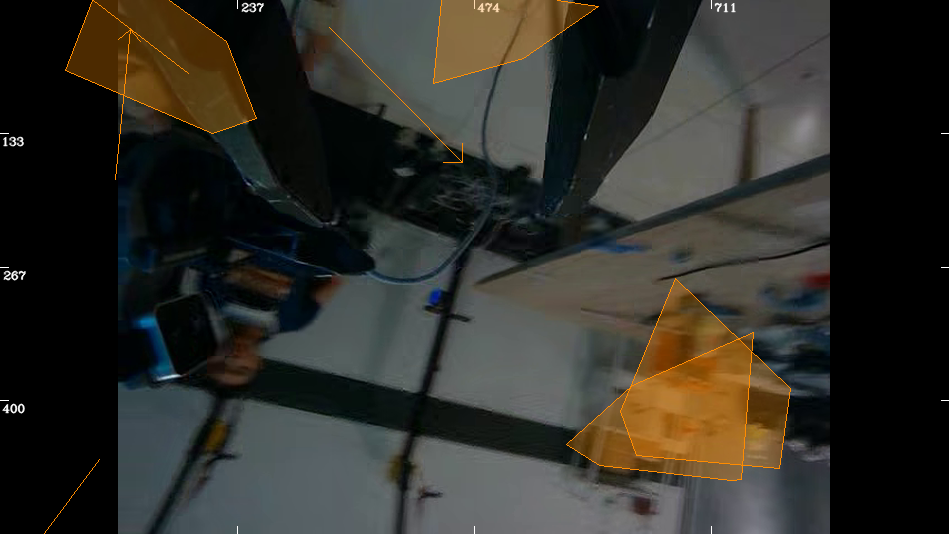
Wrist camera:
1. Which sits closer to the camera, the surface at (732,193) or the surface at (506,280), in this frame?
the surface at (732,193)
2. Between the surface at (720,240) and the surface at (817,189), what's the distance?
approx. 12.7 cm
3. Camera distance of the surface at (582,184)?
approx. 8.5 cm
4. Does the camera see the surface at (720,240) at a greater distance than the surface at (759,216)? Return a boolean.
true
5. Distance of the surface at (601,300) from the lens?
approx. 82.0 cm
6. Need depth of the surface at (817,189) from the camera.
approx. 35.8 cm
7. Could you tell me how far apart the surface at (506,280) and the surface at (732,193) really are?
approx. 47.4 cm
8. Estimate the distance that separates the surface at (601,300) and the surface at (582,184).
approx. 77.1 cm
